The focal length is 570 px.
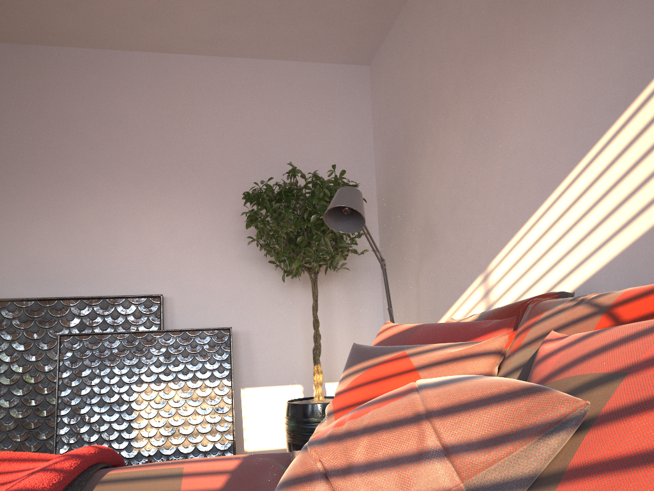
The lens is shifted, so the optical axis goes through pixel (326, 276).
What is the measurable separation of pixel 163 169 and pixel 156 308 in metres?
0.94

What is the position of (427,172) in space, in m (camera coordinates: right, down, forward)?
(0.56, -0.58, 3.17)

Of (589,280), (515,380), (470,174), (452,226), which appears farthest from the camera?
(452,226)

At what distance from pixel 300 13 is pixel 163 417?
260cm

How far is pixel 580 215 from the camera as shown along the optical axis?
1.90 meters

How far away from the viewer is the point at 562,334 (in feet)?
4.47

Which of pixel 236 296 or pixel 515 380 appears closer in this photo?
pixel 515 380

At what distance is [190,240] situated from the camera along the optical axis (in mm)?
3772

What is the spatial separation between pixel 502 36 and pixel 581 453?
2.05m

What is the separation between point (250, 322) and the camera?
3.79m

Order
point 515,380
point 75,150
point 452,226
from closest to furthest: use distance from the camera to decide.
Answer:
1. point 515,380
2. point 452,226
3. point 75,150

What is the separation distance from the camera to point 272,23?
358cm

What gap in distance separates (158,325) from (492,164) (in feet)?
7.38

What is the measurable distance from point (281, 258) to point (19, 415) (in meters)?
1.79

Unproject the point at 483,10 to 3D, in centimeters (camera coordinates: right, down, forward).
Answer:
(70, -118, 252)

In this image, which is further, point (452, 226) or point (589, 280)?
point (452, 226)

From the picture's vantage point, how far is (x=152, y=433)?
11.0 ft

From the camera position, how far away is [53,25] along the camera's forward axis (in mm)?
3495

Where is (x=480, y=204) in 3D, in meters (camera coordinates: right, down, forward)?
(0.70, -0.33, 2.58)

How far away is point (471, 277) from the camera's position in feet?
8.81

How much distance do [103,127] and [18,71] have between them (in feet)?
2.07

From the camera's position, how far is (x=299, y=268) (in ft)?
11.2

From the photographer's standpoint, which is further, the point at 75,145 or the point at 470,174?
the point at 75,145
